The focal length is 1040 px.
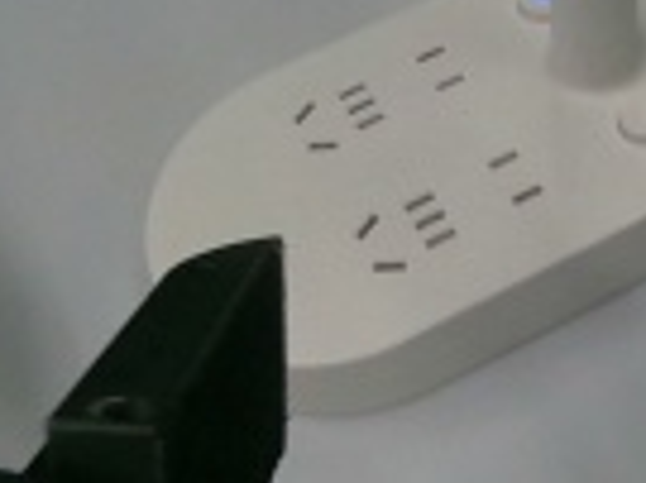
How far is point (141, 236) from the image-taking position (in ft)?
1.05

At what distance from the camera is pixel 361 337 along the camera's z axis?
0.25m

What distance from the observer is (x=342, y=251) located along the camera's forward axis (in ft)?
0.85

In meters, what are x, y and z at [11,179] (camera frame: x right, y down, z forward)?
(-0.098, -0.020, 0.348)

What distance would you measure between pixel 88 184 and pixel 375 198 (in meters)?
0.11

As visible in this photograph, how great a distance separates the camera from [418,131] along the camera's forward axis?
274 mm

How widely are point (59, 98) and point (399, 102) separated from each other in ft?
0.45

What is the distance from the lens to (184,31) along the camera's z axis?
366 millimetres

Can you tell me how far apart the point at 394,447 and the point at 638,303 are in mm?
73

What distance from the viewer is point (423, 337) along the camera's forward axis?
244mm

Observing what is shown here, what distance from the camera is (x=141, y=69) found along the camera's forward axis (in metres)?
0.36

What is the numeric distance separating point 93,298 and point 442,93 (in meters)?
0.12

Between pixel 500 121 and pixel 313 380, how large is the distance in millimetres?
82

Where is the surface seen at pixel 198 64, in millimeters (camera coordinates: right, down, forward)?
(-40, -59, 355)

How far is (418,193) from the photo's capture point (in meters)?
0.26

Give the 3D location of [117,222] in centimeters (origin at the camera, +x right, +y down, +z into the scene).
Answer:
(-6.1, -0.6, 32.7)

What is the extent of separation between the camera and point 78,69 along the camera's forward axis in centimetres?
37.0
